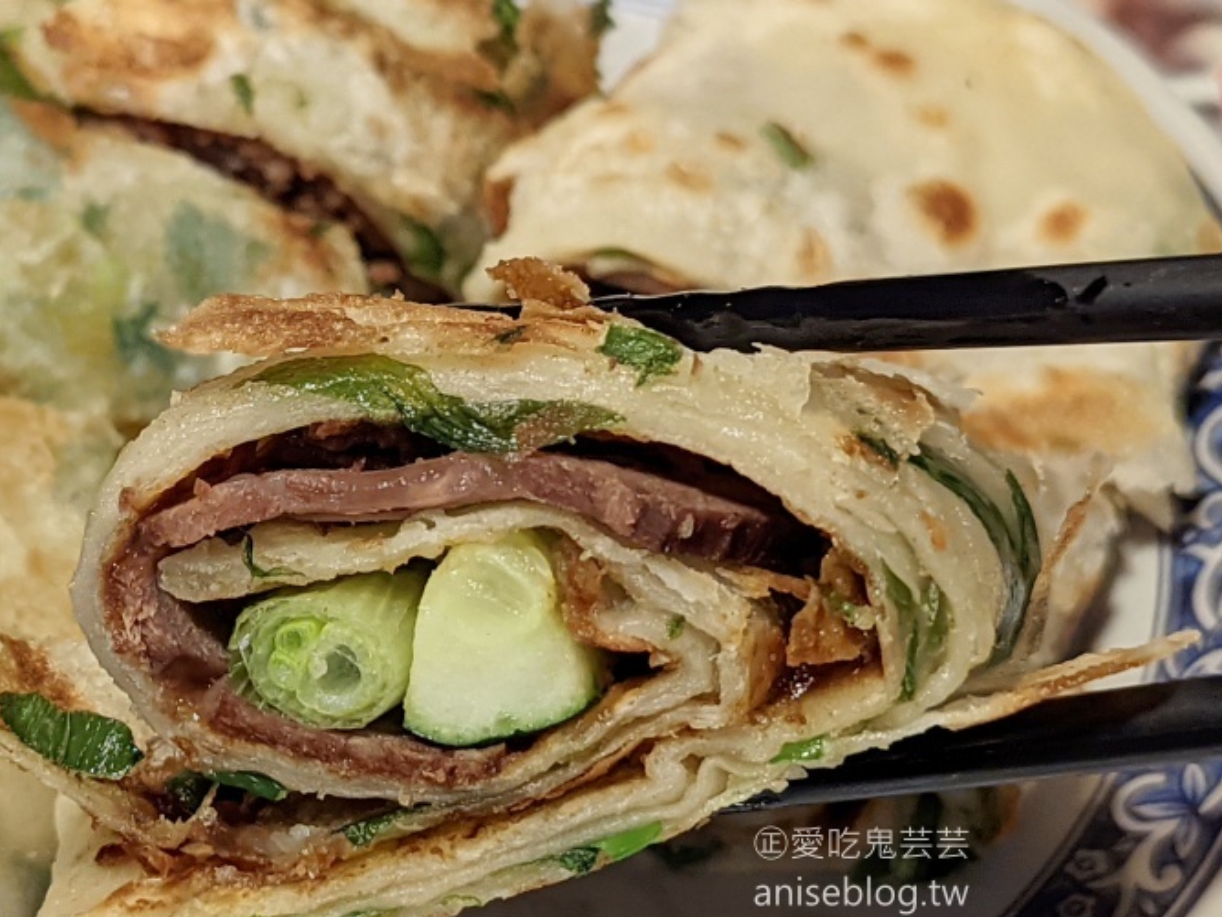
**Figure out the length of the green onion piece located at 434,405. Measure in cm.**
~2.7 centimetres

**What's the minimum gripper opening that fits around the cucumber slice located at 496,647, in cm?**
~1.6 centimetres

